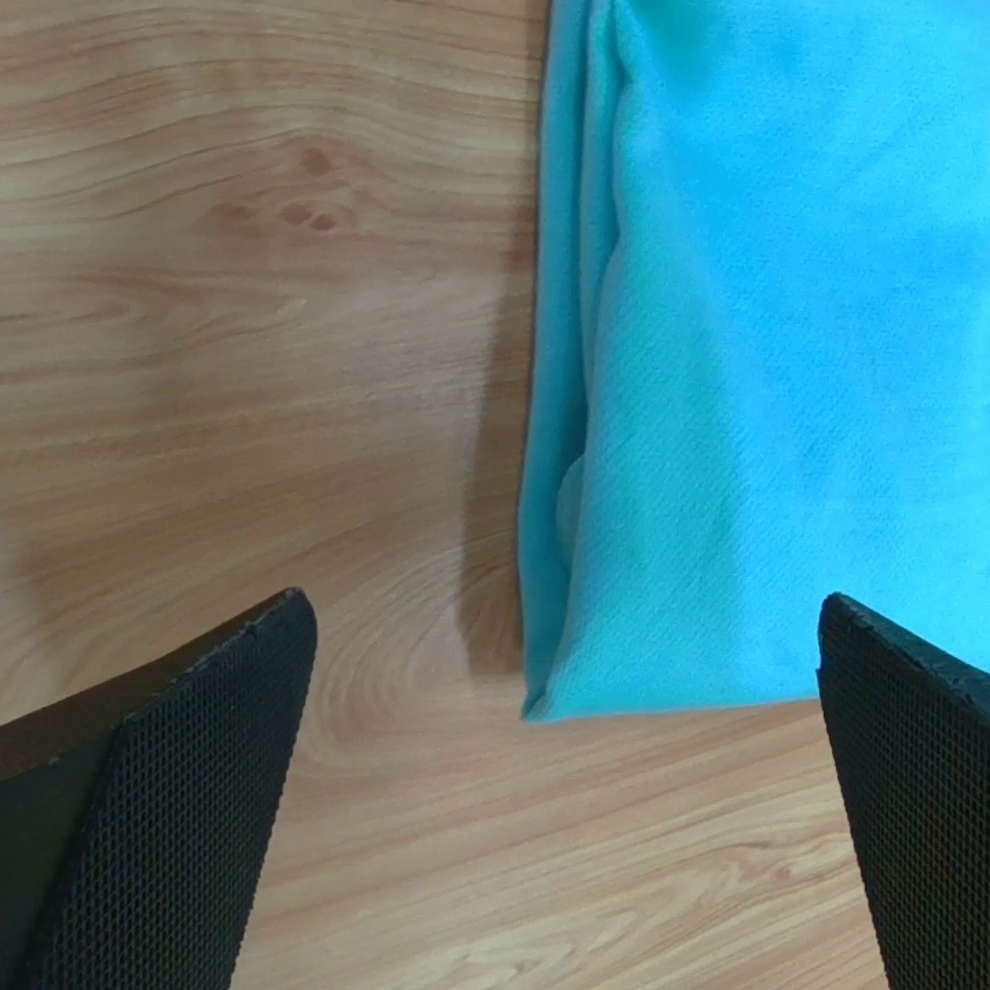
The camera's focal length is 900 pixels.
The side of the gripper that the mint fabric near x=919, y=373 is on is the right.
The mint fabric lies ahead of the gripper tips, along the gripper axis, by eight centimetres.
